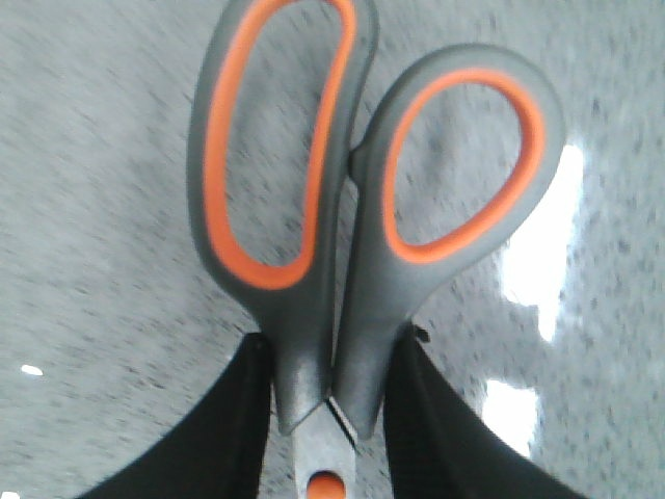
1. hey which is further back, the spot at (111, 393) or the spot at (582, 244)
The farther one is the spot at (111, 393).
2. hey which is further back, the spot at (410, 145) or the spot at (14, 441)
The farther one is the spot at (14, 441).
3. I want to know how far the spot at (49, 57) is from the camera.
8.1 inches or so.
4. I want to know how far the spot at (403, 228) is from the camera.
Its depth is about 7.3 inches.
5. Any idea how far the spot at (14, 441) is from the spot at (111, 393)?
approx 2.0 inches
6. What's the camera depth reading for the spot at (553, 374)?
The depth is 7.1 inches.
